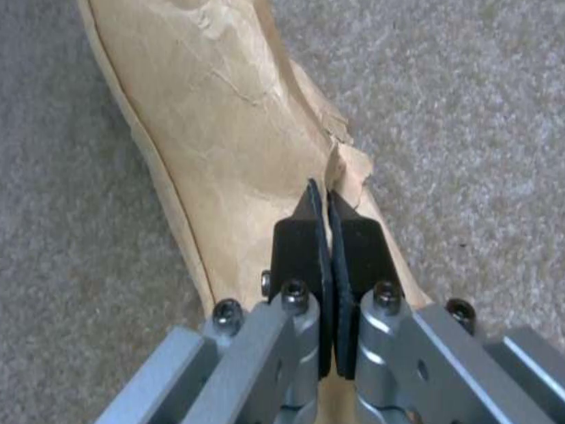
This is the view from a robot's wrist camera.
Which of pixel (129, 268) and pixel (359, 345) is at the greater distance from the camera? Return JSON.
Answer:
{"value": "pixel (129, 268)"}
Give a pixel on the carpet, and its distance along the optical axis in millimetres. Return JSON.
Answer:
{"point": [514, 111], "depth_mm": 170}
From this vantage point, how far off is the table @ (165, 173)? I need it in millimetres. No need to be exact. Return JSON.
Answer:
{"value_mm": null}
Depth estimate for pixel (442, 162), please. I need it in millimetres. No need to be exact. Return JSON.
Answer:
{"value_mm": 163}
